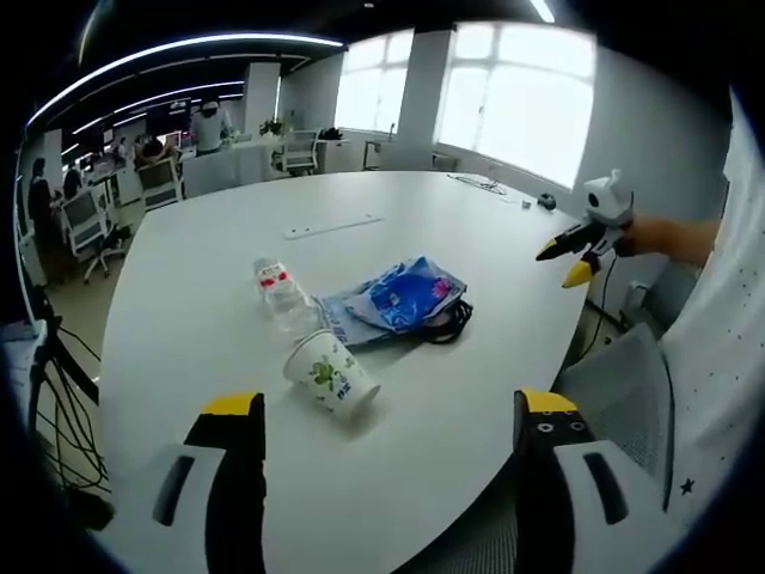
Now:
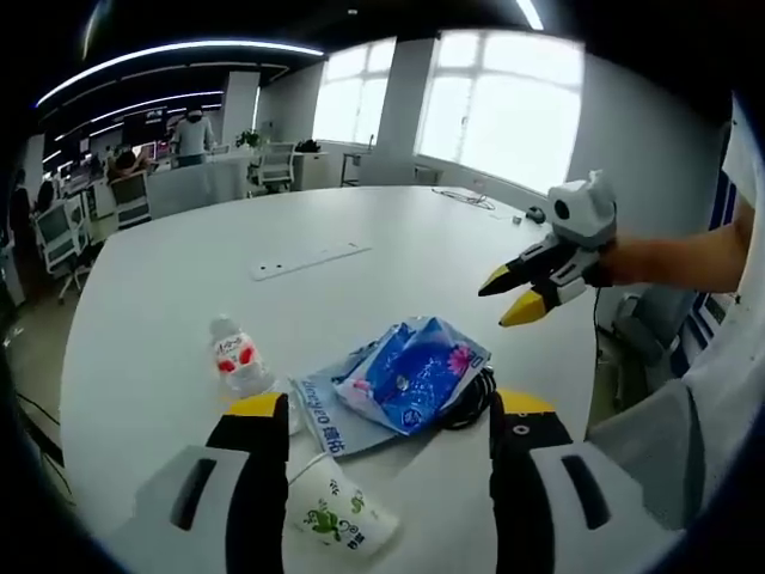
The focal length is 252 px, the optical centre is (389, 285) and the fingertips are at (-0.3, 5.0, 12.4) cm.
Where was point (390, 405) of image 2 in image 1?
[385, 311]
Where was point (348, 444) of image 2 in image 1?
[350, 339]
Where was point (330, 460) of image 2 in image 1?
[336, 336]
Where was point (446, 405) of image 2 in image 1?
[427, 317]
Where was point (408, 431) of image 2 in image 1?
[395, 328]
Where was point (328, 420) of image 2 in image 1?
[338, 322]
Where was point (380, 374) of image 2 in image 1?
[378, 290]
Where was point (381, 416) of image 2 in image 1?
[377, 319]
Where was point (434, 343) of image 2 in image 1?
[422, 275]
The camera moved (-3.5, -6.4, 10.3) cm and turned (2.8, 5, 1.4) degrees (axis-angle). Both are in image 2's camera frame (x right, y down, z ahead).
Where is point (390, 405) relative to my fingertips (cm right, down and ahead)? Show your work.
Same point in image 1: (385, 311)
Lens distortion: too large to triangulate
Depth by eye: about 22.2 cm
Right of the camera: about 0.2 cm
Down from the camera: about 11.5 cm
From the fingertips = (right, down, depth) - fingertips = (0.2, 11.5, 22.2) - (-0.3, 5.0, 12.4) = (0.5, 6.5, 9.8) cm
Would closing now pinch that exact spot? no
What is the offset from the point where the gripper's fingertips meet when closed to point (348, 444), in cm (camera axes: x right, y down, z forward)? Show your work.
Same point in image 1: (350, 339)
Lens distortion: too large to triangulate
Depth by eye: about 20.0 cm
Right of the camera: about -3.8 cm
Down from the camera: about 14.9 cm
From the fingertips = (right, down, depth) - fingertips = (-3.8, 14.9, 20.0) - (-0.3, 5.0, 12.4) = (-3.5, 9.9, 7.6) cm
Would closing now pinch that exact spot? no
